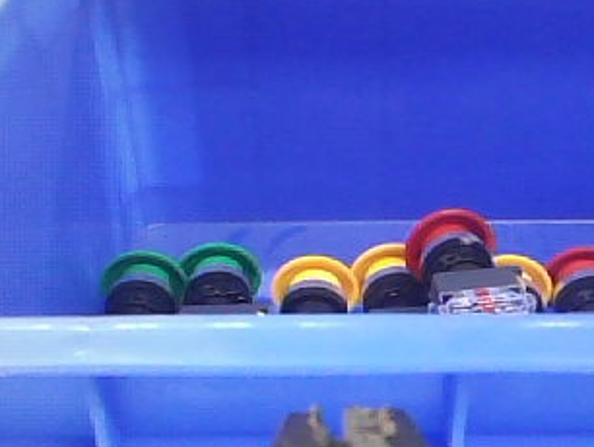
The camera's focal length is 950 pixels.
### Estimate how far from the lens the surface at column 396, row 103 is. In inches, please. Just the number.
18.2

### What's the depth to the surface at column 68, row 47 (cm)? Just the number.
39.8

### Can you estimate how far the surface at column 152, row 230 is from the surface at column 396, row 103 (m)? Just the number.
0.141

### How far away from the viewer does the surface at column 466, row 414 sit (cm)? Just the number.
16.9

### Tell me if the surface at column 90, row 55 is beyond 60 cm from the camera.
no

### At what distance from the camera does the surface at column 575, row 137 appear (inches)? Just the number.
18.4

